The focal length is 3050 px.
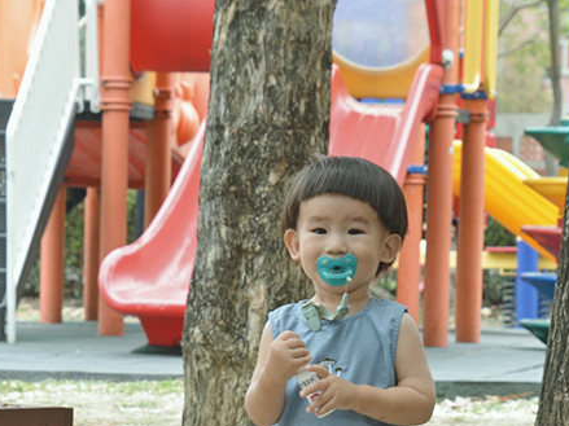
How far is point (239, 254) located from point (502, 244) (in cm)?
2514

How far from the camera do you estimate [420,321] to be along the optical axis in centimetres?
2520

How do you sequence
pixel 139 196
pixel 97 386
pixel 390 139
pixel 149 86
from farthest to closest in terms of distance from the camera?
1. pixel 139 196
2. pixel 149 86
3. pixel 390 139
4. pixel 97 386

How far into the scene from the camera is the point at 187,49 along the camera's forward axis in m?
23.4

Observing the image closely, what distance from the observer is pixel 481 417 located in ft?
53.5

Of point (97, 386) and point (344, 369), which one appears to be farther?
point (97, 386)

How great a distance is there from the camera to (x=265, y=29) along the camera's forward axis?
11.4 m

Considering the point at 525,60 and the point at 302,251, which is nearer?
the point at 302,251

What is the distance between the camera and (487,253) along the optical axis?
101 ft

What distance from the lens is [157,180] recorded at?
85.0 feet

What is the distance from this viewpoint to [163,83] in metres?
25.9

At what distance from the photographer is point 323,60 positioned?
453 inches

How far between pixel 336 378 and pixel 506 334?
21.5 metres

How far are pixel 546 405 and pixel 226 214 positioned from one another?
9.43 feet

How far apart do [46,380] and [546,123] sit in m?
58.6

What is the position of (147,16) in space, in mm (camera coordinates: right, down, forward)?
(-1048, -1502, 23337)

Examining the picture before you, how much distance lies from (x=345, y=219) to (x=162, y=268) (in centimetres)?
1561

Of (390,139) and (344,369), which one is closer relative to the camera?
(344,369)

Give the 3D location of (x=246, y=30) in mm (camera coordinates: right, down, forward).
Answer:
(-140, -683, 11430)

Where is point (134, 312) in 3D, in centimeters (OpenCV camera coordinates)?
(-100, 66, 2032)

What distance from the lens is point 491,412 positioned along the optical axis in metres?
16.7

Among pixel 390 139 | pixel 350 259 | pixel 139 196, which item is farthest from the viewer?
pixel 139 196

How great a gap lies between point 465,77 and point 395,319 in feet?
56.5
